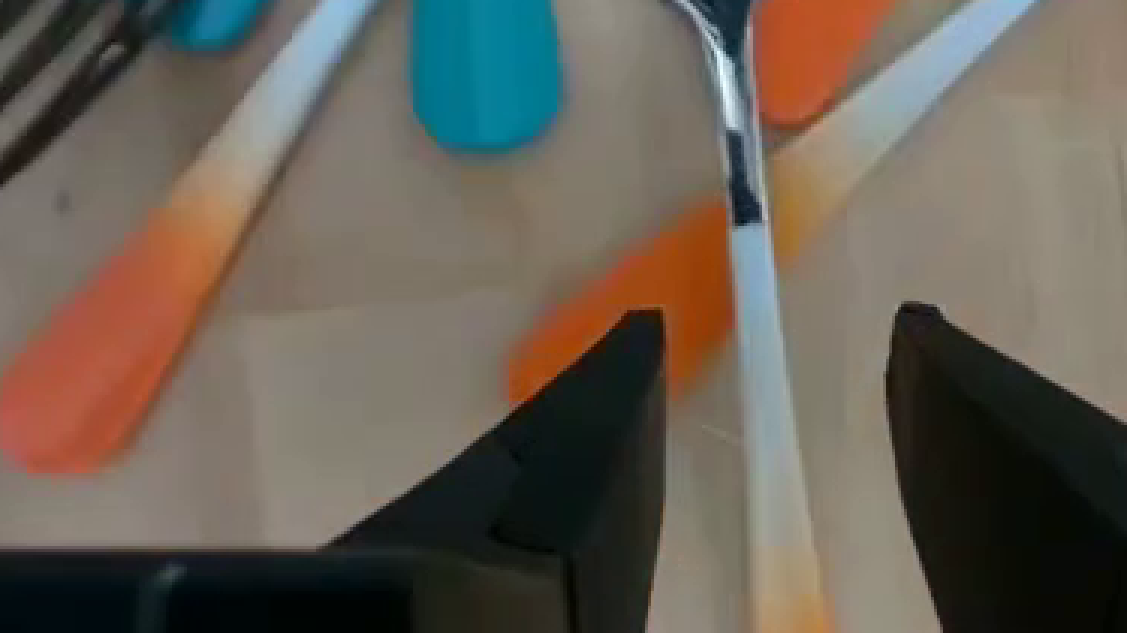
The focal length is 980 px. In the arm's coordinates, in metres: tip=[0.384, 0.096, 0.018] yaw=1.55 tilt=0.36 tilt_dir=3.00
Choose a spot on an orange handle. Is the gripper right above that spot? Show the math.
Orange handle: at (688, 281)
Spot straight below the gripper: (769, 316)
Gap right in the image ~ -0.011 m
Gap up in the image ~ 0.005 m
Image right, in the arm's axes = (cos(yaw), sin(yaw)) = (cos(1.55), sin(1.55)) = (0.021, 1.000)
Image up, in the arm's axes = (-sin(yaw), cos(yaw)) = (-1.000, 0.021)
Move = gap right * image right + gap up * image up = -0.011 * (0.021, 1.000) + 0.005 * (-1.000, 0.021) = (-0.005, -0.011) m
Goal = tip + move = (0.384, 0.096) + (-0.005, -0.011) = (0.379, 0.085) m
Distance to move = sqrt((-0.005)**2 + (-0.011)**2) = 0.012 m
Lined up (within 0.02 m)? 0.012 < 0.02, so yes
